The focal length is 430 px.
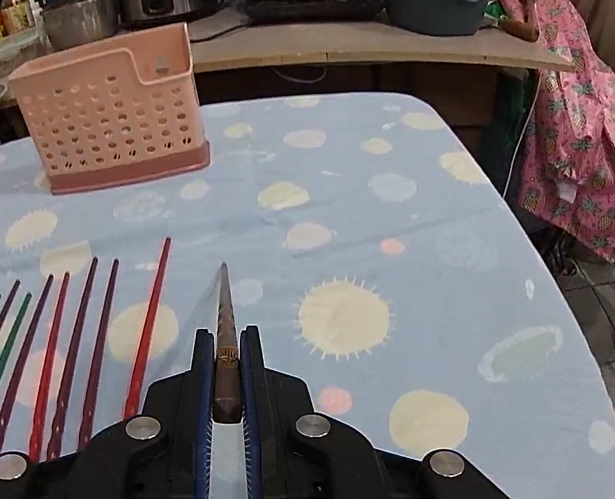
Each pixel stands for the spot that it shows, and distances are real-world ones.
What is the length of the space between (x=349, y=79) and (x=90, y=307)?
2.116 ft

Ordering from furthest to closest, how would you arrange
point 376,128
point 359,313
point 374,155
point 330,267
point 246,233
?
point 376,128, point 374,155, point 246,233, point 330,267, point 359,313

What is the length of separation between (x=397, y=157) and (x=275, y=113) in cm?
18.2

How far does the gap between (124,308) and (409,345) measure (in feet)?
0.67

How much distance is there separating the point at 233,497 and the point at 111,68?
0.36 metres

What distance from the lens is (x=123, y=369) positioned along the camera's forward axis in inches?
10.25

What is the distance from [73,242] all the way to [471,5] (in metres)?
0.77

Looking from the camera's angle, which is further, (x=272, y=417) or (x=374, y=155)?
(x=374, y=155)

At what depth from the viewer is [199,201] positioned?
15.65 inches

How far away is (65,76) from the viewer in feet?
1.11

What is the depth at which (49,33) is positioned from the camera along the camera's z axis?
2.533 ft

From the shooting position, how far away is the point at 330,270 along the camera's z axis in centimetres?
32.4

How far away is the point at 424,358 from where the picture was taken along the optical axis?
265 mm

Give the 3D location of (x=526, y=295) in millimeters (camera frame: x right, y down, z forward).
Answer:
(169, 35, 298)

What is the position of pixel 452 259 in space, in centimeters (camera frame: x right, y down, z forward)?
(11.5, 0.8, 32.9)

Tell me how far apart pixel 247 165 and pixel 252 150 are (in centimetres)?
3.0

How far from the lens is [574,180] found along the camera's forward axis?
31.49 inches

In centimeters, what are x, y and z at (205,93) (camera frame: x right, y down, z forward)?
(-16.8, -26.7, 69.1)

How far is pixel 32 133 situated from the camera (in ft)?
1.23

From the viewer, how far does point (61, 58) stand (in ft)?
1.24

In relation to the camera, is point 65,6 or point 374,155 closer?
point 374,155

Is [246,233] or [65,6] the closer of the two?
[246,233]

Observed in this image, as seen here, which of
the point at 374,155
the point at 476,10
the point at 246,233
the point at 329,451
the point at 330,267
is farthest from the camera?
the point at 476,10
